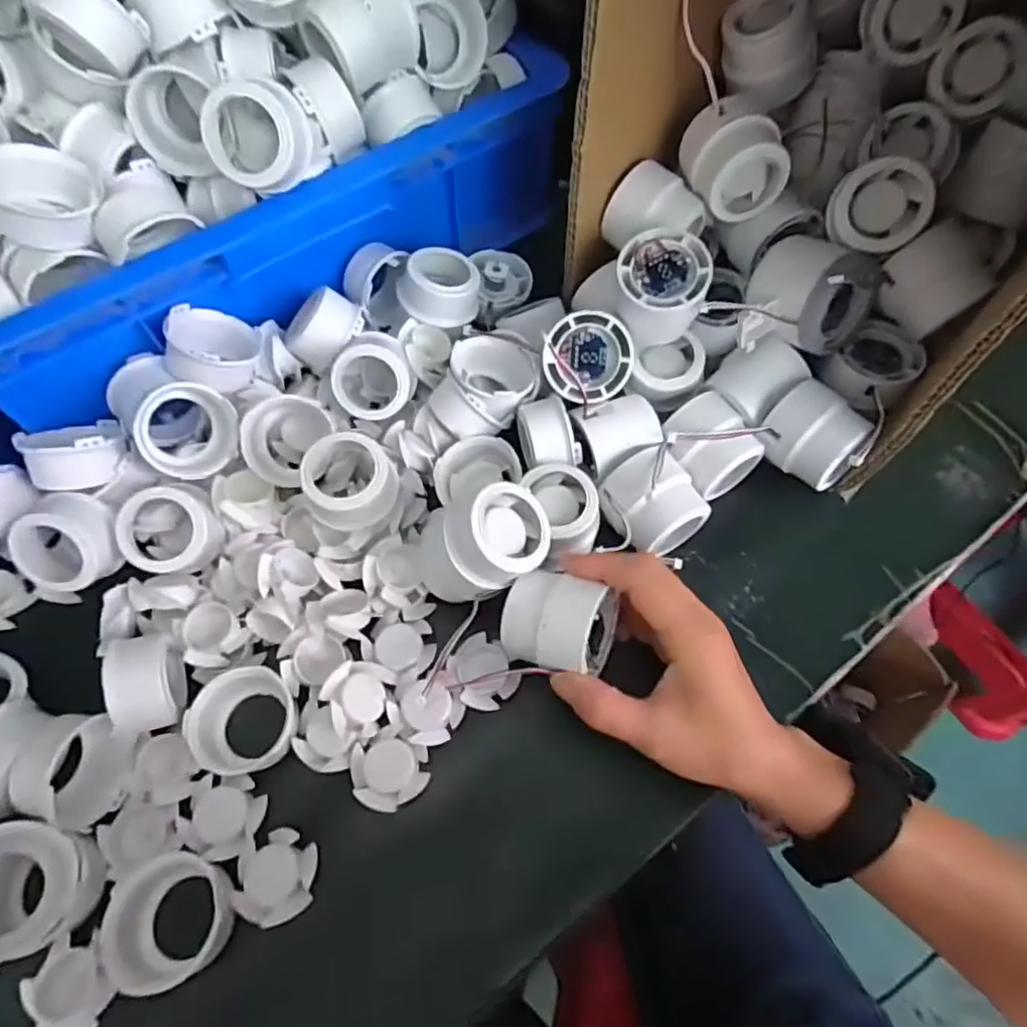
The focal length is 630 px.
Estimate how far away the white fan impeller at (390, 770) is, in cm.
33.5
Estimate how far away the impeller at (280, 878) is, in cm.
31.1
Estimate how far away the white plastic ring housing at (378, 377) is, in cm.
40.7
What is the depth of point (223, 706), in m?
0.330
